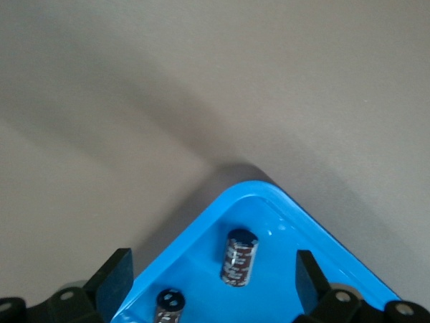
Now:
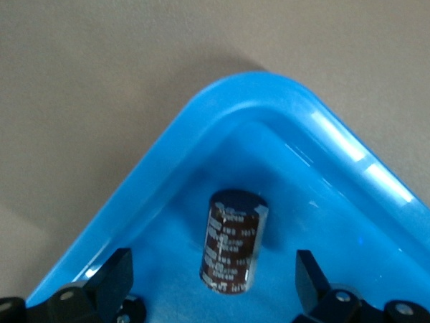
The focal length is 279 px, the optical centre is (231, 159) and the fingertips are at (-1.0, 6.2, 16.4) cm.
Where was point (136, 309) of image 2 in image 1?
[179, 297]
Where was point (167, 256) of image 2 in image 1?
[198, 266]
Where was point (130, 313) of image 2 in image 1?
[177, 299]
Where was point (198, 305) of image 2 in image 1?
[216, 294]
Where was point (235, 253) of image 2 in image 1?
[241, 265]
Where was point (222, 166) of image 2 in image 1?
[233, 217]
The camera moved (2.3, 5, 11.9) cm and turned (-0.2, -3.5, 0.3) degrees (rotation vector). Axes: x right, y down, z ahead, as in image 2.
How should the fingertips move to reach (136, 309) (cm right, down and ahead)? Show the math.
Same point in image 1: (179, 297)
Lens distortion: small
Corrected for the turn = (179, 297) rotated by (0.2, 3.5, -0.3) degrees = (197, 295)
Parallax in x = 197 - 136 = 61 px
Pixels from centre = 197 - 231 = -34 px
Depth = (focal length * move right - pixels from centre * move ahead) / parallax = (279 * 2.3 - (-34) * 11.9) / 61 = (641.7 - (-404.6)) / 61 = 1046.3 / 61 = 17.2 cm
Right of the camera ≈ -5.9 cm
Down from the camera ≈ 9.4 cm
Offset = (right, down, depth) - fingertips = (-5.9, 9.4, 17.2) - (-1.0, 6.2, 16.4) = (-4.9, 3.2, 0.8) cm
Would closing now pinch that exact spot? no
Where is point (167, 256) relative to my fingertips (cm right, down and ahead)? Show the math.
Same point in image 1: (198, 266)
Lens distortion: small
Corrected for the turn = (198, 266) rotated by (0.2, 3.5, -0.3) degrees = (216, 264)
Parallax in x = 216 - 167 = 49 px
Pixels from centre = 216 - 231 = -15 px
Depth = (focal length * move right - pixels from centre * move ahead) / parallax = (279 * 2.3 - (-15) * 11.9) / 49 = (641.7 - (-178.5)) / 49 = 820.2 / 49 = 16.7 cm
Right of the camera = (x - centre x) * depth / focal length = (167 - 231) * 16.7 / 279 = -3.8 cm
Down from the camera = (y - centre y) * depth / focal length = (256 - 159) * 16.7 / 279 = 5.8 cm
Offset = (right, down, depth) - fingertips = (-3.8, 5.8, 16.7) - (-1.0, 6.2, 16.4) = (-2.8, -0.4, 0.3) cm
Would closing now pinch that exact spot? maybe
